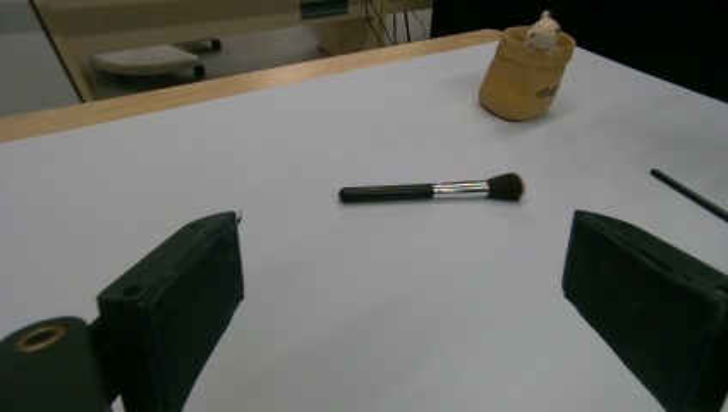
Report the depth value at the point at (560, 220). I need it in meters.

About 0.291 m.

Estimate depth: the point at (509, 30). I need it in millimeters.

399 mm or so.

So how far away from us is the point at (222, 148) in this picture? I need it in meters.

Roughly 0.337 m.

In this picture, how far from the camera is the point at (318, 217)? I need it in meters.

Roughly 0.279 m.

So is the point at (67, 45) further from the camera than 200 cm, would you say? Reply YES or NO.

NO

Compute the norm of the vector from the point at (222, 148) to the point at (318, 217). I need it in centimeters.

About 12.6 cm, straight-line.

